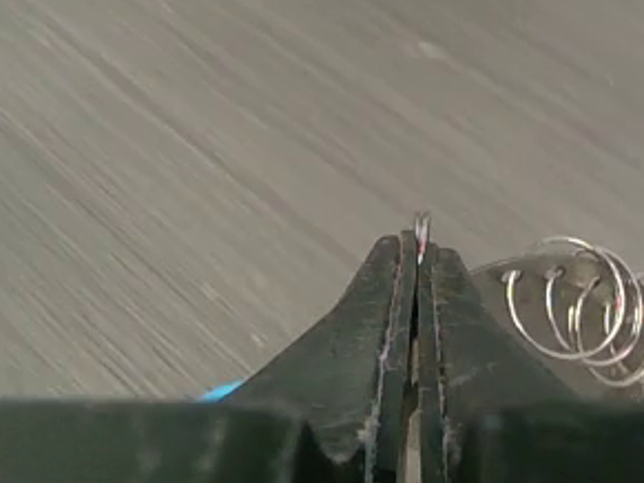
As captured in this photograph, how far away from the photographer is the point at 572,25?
1.709ft

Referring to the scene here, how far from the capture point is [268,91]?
48.1 centimetres

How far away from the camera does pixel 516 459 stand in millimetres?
34

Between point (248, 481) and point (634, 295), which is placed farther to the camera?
point (634, 295)

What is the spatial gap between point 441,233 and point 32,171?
204mm

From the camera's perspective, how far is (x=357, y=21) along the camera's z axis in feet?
1.704

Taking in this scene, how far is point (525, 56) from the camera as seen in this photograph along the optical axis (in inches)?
19.79

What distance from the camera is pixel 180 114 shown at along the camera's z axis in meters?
0.470

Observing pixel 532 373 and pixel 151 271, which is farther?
pixel 151 271

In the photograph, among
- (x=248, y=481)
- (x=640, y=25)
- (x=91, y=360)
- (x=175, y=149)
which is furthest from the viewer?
(x=640, y=25)

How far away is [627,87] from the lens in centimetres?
48.8

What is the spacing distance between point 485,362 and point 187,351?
30.5cm

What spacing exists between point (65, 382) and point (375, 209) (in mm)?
160

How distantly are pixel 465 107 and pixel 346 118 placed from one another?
0.222 feet

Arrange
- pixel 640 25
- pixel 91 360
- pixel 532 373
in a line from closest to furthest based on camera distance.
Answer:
pixel 532 373, pixel 91 360, pixel 640 25

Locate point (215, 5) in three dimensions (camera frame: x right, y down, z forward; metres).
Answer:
(-0.064, -0.143, 0.525)

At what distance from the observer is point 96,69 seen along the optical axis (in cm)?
48.9

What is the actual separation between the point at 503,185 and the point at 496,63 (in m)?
0.094

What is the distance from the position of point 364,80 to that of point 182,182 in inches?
4.71

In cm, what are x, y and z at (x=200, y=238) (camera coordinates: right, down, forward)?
(-5.6, -0.2, 42.1)

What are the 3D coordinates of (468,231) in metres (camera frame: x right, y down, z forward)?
(0.072, -0.005, 0.424)

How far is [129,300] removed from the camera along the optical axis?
0.401 meters

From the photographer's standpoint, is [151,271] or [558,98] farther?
[558,98]
